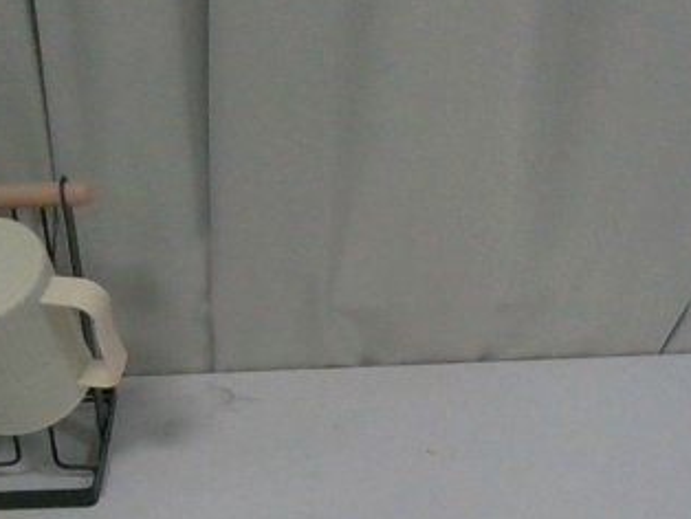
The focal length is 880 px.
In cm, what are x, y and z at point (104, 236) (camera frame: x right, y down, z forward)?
(-15.6, -1.5, 56.2)

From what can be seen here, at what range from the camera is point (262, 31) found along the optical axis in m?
0.508

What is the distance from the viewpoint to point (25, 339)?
1.386 ft

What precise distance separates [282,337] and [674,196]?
27.6 cm

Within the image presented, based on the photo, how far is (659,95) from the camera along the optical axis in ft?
1.860

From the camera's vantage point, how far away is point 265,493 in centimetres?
51.1

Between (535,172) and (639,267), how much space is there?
11.2cm

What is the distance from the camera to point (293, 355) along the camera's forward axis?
63.9 cm

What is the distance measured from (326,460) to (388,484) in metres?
0.044

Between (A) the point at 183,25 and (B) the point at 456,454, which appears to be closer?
(A) the point at 183,25

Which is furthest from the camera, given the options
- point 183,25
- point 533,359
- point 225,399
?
point 533,359

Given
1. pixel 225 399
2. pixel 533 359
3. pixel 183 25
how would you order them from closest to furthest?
pixel 183 25, pixel 225 399, pixel 533 359

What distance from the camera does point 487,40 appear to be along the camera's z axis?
53.8 cm

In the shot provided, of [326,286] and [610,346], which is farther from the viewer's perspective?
[610,346]

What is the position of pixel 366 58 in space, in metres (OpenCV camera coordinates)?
(0.011, -0.115, 0.530)

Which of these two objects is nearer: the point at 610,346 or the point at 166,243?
the point at 166,243

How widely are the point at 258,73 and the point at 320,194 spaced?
0.087 m

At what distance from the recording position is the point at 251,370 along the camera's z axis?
64.1cm

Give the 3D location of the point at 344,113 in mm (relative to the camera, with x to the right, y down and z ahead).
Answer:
(-2, -86, 543)

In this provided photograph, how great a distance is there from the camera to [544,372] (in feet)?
2.151

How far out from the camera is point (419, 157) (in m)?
0.566

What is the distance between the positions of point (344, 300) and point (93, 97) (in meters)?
0.217

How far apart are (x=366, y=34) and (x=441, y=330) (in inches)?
8.81
